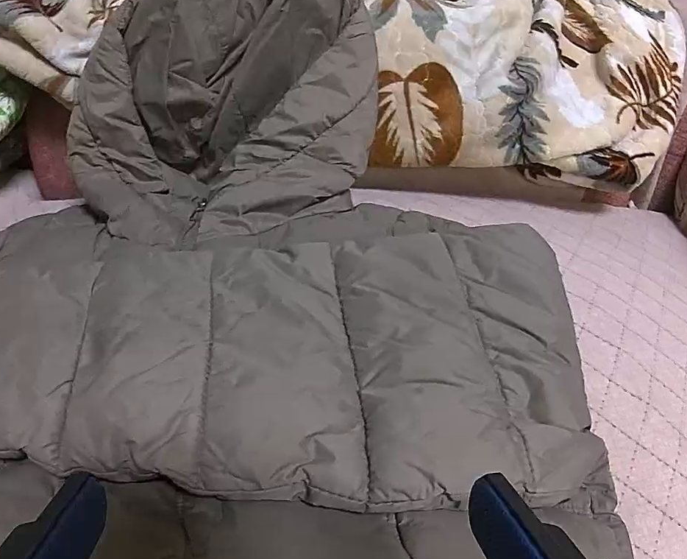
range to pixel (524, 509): 8.5 cm
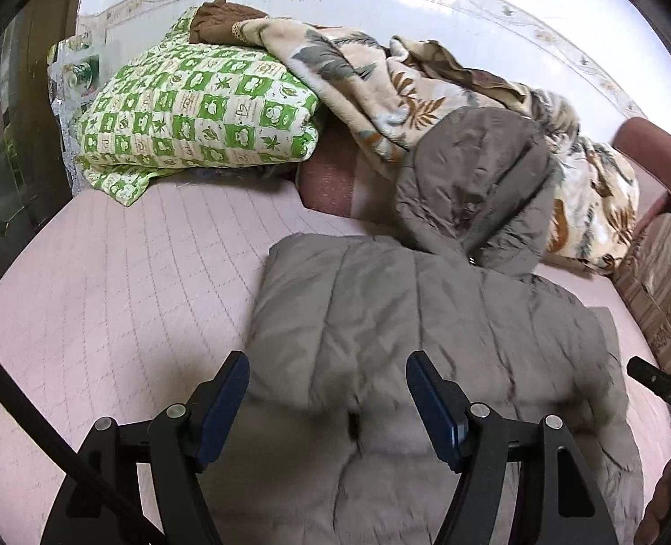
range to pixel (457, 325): 19.9 cm
